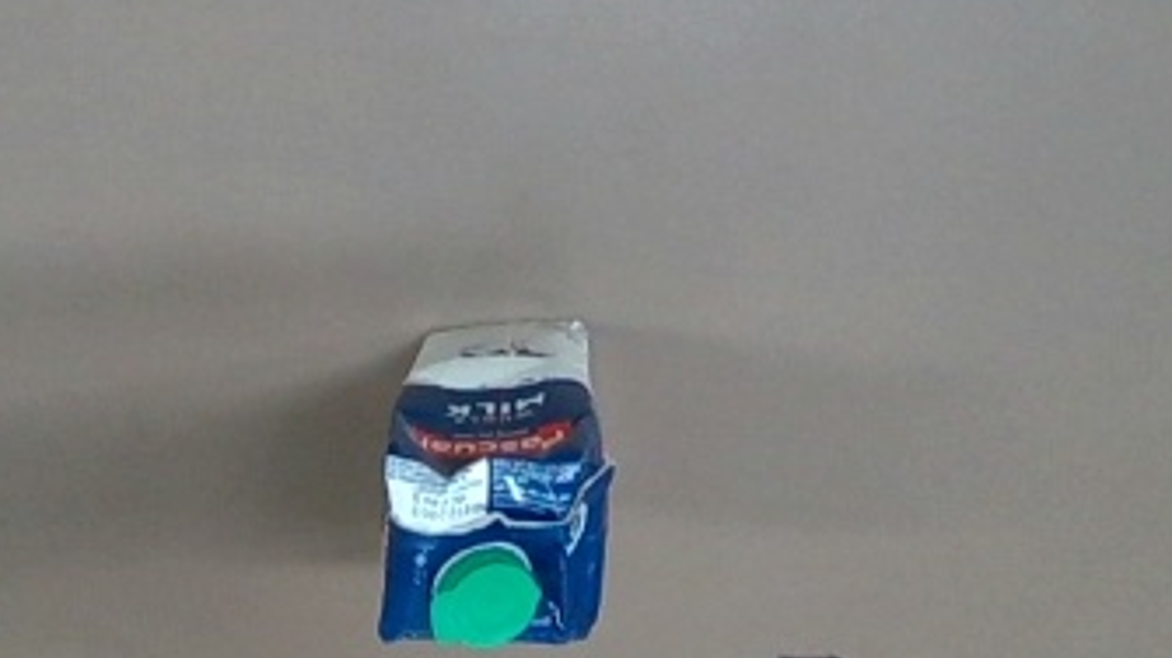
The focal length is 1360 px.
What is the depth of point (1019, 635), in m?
0.627
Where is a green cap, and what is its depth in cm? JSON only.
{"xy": [484, 603], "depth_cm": 41.8}
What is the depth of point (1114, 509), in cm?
61.9
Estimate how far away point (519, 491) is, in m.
0.418
